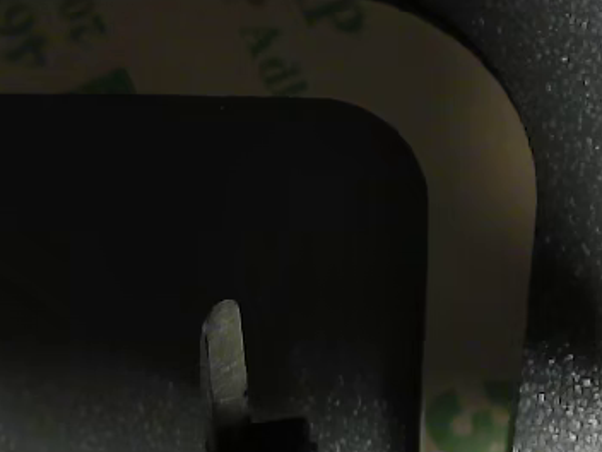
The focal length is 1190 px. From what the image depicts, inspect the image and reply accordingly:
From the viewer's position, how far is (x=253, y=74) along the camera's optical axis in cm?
11.8

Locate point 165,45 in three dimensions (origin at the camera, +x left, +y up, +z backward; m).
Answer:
(0.014, 0.018, -0.117)

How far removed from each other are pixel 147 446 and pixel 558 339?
0.052 metres

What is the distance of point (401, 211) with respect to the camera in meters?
0.126

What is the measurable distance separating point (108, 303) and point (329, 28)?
4.2 centimetres

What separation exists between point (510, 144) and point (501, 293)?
1.7cm

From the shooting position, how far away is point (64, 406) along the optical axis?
142 millimetres

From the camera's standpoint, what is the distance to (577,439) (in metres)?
0.139

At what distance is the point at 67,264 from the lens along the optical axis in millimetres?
133

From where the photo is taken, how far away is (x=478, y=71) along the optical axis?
11.5 cm

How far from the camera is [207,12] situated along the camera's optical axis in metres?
0.115

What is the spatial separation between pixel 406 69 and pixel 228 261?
0.030 metres

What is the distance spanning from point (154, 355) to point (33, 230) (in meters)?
0.021

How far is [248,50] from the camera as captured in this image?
117mm

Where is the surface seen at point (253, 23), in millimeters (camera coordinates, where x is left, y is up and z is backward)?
(5, 20, -115)

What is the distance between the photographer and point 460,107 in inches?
4.61

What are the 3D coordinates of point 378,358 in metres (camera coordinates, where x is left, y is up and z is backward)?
(-0.009, -0.015, -0.135)
